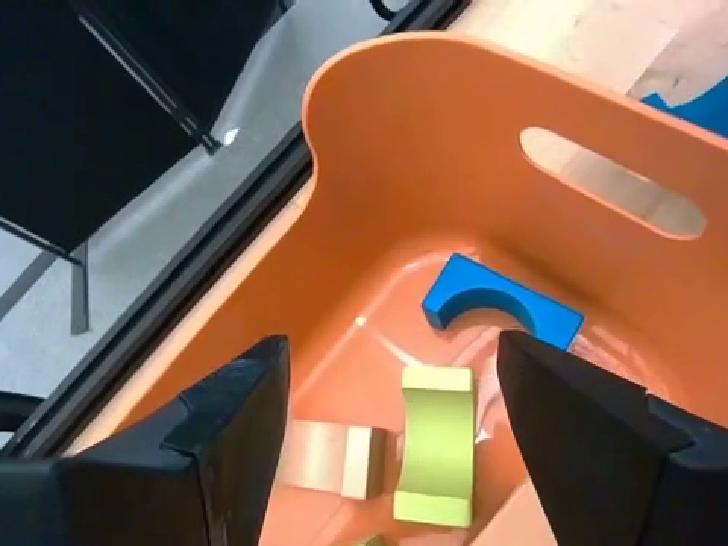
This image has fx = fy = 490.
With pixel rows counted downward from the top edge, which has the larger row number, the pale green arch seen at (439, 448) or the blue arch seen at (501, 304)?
the pale green arch
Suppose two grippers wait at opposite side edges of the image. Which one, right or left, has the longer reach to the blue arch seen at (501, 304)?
left
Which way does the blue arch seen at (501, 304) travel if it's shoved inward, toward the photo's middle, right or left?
left
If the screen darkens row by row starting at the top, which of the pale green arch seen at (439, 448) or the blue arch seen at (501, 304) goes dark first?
the blue arch
